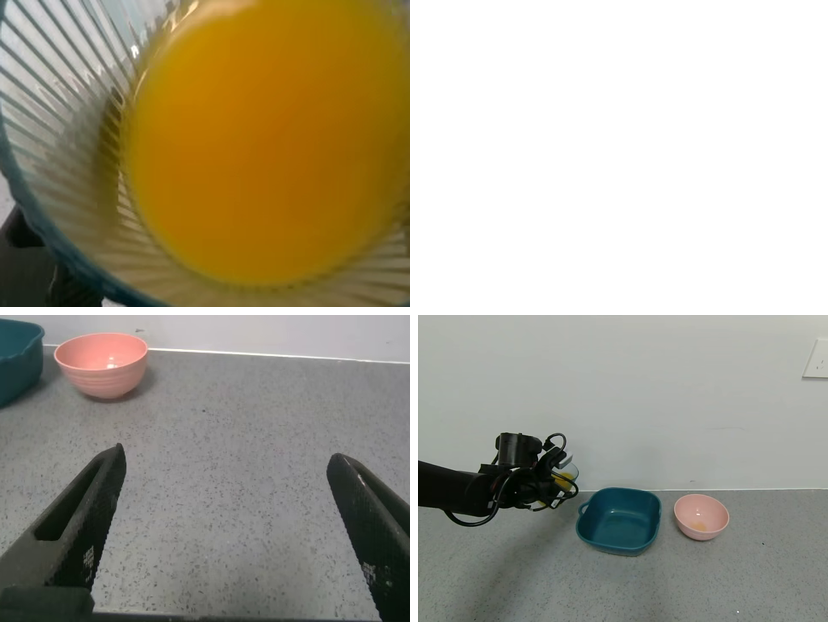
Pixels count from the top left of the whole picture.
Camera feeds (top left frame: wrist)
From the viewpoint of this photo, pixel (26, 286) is 7 centimeters away.
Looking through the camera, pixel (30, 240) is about 8 centimeters away.
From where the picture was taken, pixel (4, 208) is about 41 centimeters away.
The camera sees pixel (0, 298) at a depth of 7 centimeters.
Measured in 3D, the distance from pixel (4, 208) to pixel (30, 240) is 37 centimeters.
